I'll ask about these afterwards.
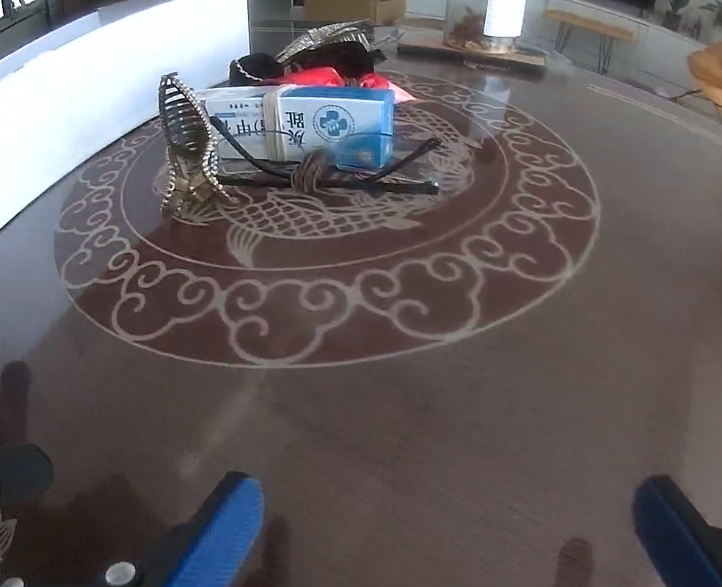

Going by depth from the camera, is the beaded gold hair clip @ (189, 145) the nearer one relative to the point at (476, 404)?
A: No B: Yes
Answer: A
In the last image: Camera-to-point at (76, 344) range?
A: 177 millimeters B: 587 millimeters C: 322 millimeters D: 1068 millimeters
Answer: A
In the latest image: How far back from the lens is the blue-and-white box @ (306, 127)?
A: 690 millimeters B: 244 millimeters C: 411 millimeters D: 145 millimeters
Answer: B
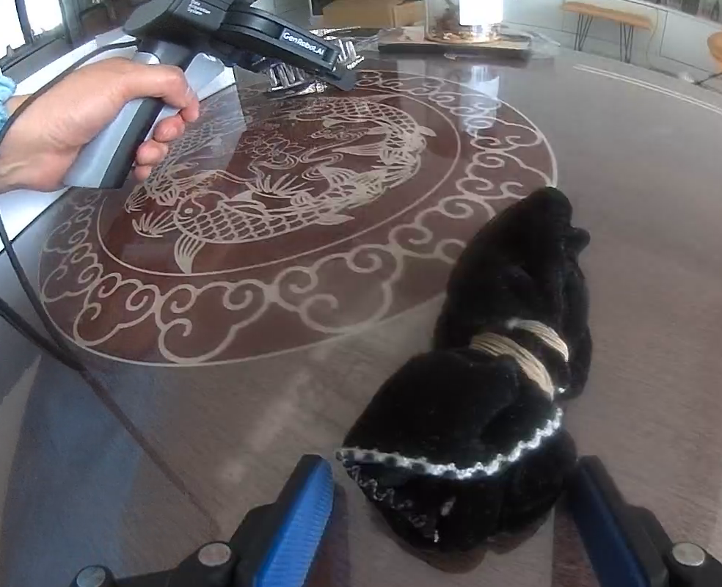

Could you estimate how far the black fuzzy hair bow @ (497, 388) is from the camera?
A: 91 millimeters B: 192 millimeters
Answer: A
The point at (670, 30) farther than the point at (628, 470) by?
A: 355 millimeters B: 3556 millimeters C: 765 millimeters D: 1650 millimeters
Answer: D
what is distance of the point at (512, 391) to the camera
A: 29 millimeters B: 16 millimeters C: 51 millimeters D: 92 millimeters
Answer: D
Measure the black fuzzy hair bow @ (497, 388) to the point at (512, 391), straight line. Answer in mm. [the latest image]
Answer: 4 millimeters.
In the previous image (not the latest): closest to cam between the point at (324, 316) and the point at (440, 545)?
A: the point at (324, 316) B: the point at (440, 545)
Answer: B
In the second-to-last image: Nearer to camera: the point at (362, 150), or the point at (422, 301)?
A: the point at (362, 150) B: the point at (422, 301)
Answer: B
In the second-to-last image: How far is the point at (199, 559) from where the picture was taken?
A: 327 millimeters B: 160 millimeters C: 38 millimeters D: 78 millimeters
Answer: D
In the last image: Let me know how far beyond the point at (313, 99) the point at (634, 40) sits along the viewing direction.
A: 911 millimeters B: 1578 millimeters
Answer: B
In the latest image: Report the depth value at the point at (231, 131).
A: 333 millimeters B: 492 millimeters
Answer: A
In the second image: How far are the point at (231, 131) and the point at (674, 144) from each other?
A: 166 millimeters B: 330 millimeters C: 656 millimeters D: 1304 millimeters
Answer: B
